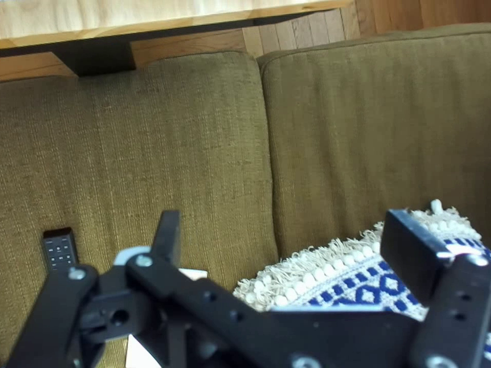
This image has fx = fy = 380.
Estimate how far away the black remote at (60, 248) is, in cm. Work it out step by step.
Physical size ≈ 5.1 cm
Edge pixels: (44, 252), (75, 246)
Apparent size = √((75 - 44)² + (252 - 246)²) = 32 px
Distance = focal length · physical size / apparent size = 380 · 5.1 / 32 = 60.6 cm
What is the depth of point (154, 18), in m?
0.38
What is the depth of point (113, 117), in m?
0.61
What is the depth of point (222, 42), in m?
1.09
